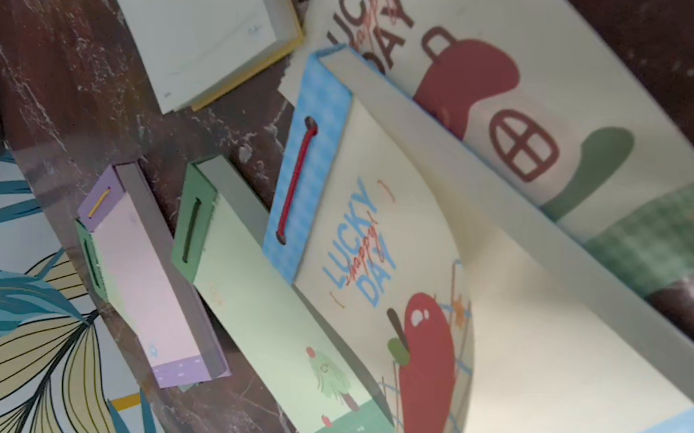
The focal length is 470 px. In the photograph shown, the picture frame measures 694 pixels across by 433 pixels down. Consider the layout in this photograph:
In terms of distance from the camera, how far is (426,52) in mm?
131

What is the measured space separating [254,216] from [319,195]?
0.063 metres

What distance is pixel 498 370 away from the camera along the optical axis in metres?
0.129

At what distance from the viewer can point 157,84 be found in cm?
21.1

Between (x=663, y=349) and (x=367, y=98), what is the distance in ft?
0.305

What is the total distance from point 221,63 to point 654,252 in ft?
0.495

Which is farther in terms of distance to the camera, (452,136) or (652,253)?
(452,136)

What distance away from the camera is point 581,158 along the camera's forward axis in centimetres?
11.1

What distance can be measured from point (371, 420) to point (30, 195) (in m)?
0.627

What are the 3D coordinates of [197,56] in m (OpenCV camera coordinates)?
(-0.059, -0.058, 0.186)

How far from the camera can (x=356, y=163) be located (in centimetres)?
13.9

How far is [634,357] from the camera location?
102 millimetres

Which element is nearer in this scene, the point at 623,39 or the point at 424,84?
the point at 623,39

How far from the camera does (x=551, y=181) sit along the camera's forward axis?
0.118 meters

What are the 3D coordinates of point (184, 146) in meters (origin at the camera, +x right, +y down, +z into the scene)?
(-0.087, -0.035, 0.255)

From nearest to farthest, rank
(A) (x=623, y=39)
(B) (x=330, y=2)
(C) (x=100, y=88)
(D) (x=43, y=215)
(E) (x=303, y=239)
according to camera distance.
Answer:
(A) (x=623, y=39) < (B) (x=330, y=2) < (E) (x=303, y=239) < (C) (x=100, y=88) < (D) (x=43, y=215)

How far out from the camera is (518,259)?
11.0 centimetres

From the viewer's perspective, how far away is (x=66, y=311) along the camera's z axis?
63.6 centimetres

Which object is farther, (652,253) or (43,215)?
(43,215)

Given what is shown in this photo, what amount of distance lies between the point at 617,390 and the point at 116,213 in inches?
12.11

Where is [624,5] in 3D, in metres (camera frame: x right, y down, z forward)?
(0.056, -0.040, 0.094)

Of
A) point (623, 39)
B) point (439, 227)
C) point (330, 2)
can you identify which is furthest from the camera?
point (330, 2)

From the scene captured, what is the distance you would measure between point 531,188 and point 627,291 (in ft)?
0.108
